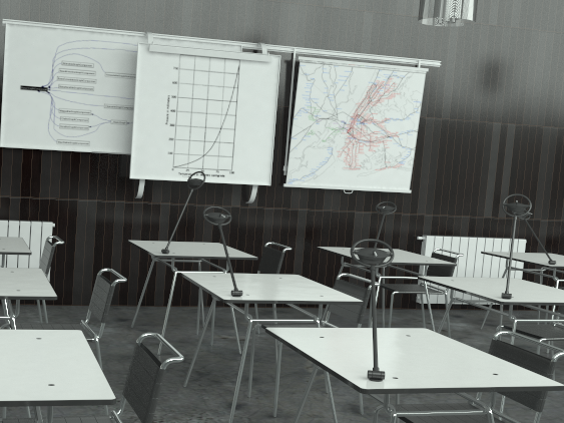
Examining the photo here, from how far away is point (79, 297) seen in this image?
23.7 ft

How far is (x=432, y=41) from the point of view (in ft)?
26.6

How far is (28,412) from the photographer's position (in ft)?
12.6

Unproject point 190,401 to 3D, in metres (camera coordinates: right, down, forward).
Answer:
(-0.48, 1.01, 4.68)

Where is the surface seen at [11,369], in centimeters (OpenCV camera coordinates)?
(-78, 46, 252)

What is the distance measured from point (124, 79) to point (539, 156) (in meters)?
3.99

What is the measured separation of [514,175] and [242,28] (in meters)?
2.94

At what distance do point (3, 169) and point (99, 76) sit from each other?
42.2 inches

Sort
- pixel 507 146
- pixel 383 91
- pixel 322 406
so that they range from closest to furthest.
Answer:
pixel 322 406, pixel 383 91, pixel 507 146

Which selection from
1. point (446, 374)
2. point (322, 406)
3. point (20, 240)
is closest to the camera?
point (446, 374)

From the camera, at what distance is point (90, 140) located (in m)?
7.10

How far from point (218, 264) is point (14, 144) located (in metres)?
1.98

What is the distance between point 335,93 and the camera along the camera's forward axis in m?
7.67

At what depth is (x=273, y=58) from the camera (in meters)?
7.38

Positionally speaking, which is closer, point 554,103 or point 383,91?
point 383,91

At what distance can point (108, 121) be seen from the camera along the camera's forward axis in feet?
23.4

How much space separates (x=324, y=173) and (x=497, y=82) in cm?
192

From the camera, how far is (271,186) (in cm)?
770

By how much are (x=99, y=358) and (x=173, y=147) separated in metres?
3.24

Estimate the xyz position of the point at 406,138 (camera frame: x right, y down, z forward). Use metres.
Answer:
(1.09, -0.64, 7.96)

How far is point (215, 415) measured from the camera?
4460 millimetres

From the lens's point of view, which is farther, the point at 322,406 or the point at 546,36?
the point at 546,36
